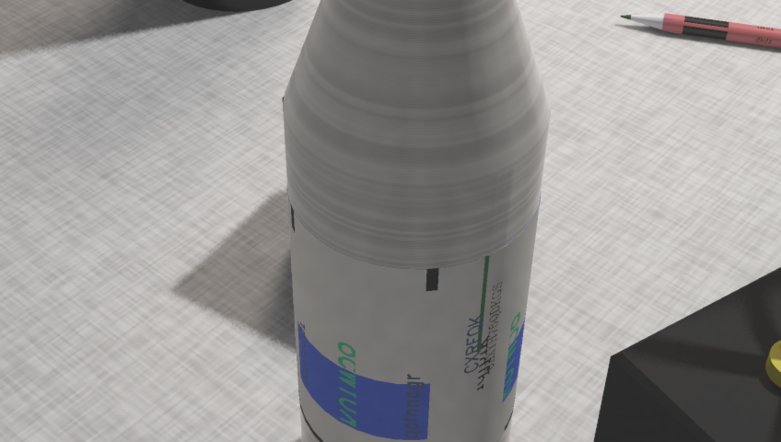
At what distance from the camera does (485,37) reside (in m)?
0.240

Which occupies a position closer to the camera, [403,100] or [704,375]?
[403,100]

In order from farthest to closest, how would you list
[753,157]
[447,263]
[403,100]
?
1. [753,157]
2. [447,263]
3. [403,100]

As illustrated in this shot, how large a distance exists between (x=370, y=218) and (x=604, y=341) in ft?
0.563

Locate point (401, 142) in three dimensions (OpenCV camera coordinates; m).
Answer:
(0.002, -0.016, 0.243)

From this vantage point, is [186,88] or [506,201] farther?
[186,88]

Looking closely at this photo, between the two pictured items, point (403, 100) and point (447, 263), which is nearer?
point (403, 100)

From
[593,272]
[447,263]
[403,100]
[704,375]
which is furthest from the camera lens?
[593,272]

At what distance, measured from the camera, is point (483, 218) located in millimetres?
257

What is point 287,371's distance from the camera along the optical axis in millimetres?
391

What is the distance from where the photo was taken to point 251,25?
546mm

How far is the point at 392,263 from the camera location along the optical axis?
262 mm

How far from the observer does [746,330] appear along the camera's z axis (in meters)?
0.330

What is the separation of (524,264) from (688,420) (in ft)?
0.214

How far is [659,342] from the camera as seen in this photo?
32.6 centimetres

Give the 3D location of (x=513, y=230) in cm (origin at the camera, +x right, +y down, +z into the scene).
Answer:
(2.7, 0.2, 26.7)

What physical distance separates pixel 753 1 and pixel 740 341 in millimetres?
287

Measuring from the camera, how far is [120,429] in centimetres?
37.3

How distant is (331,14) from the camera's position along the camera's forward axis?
0.803 feet

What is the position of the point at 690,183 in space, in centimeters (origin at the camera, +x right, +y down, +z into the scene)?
(11.6, -1.4, 46.6)

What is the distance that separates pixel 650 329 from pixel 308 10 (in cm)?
23.7

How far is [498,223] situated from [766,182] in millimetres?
240

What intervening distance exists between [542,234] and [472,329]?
0.168 metres
